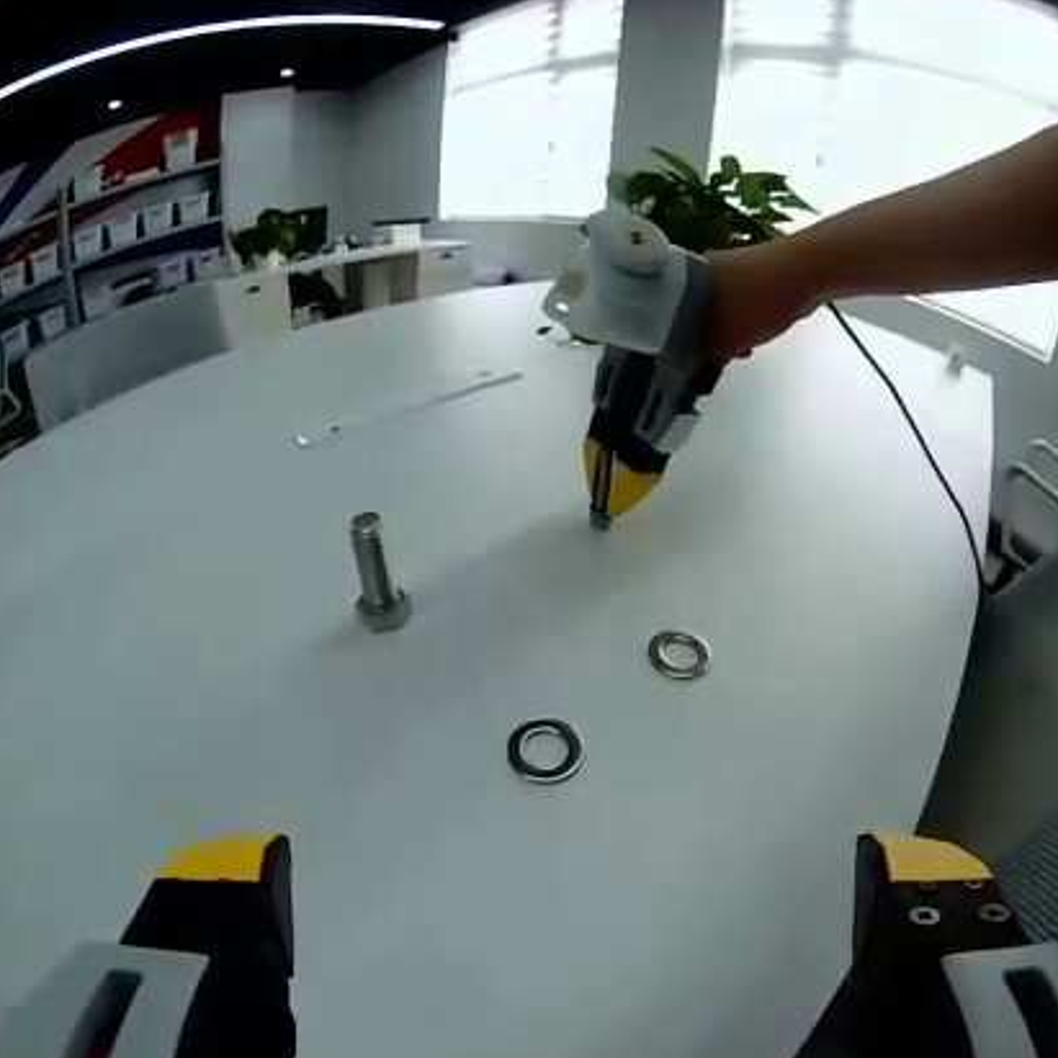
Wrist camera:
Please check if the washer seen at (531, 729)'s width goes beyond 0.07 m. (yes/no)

no

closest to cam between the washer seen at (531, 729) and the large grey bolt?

the washer

